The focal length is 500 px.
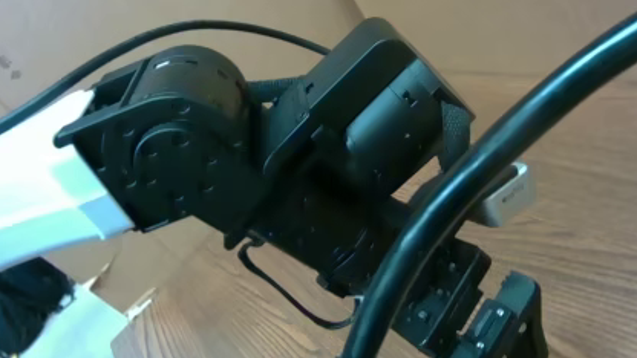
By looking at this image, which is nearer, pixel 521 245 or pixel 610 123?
pixel 521 245

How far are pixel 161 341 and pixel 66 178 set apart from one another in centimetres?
71.6

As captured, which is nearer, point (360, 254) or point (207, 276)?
point (360, 254)

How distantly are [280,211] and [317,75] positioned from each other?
0.224ft

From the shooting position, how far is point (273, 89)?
266 mm

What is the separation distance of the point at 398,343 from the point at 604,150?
0.350 metres

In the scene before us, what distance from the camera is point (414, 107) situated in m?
0.224

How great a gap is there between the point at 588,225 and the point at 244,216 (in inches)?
17.80

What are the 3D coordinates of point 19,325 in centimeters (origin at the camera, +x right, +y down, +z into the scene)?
(-185.7, 91.3, 315.0)

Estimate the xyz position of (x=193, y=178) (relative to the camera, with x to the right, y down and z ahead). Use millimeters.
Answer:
(-54, 0, 222)

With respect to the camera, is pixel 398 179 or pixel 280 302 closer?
pixel 398 179

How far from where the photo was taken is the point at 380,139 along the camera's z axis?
23.2 centimetres

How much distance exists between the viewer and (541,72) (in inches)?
30.47

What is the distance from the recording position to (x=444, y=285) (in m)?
0.273

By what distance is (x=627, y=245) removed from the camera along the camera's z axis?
493 millimetres

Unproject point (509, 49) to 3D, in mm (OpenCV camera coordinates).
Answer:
(309, -209, 795)

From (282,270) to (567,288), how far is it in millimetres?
444

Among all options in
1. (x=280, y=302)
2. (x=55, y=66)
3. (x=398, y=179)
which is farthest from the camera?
(x=55, y=66)

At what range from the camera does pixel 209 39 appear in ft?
3.158

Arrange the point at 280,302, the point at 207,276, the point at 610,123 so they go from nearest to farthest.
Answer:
1. the point at 610,123
2. the point at 280,302
3. the point at 207,276

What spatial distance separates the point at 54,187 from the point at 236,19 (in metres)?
0.816

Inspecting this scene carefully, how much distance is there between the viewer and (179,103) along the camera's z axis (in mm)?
210

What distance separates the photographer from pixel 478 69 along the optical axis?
0.890 metres
